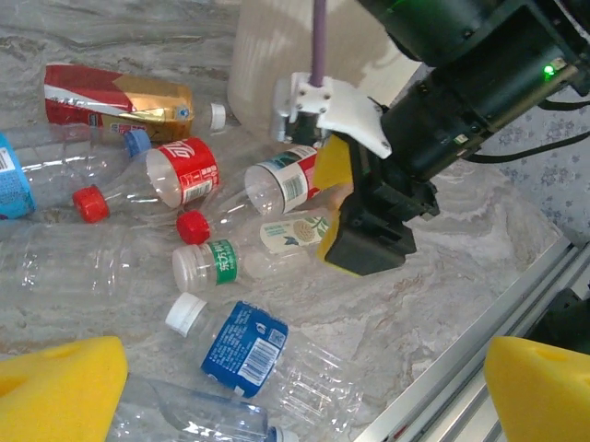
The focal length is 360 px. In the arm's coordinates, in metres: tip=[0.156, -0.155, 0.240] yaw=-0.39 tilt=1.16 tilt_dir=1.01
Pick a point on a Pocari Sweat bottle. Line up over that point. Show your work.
Pocari Sweat bottle: pixel (244, 336)
Going straight down, the gripper lands: below the picture
Error right in the picture ≈ 0.018 m
Error up in the picture ≈ 0.070 m
Picture right, in the arm's axes = (cos(yaw), sin(yaw)) = (cos(-0.39), sin(-0.39)) = (0.925, -0.380)
Picture up, in the arm's axes = (-sin(yaw), cos(yaw)) = (0.380, 0.925)
Move = error right × picture right + error up × picture up = 0.018 × (0.925, -0.380) + 0.070 × (0.380, 0.925) = (0.043, 0.058) m
New position = tip + move = (0.156, -0.155) + (0.043, 0.058) = (0.199, -0.097) m
Distance to move = √(0.043² + 0.058²) = 0.072 m
Already lined up (within 0.02 m)? 0.072 ≥ 0.02, so no
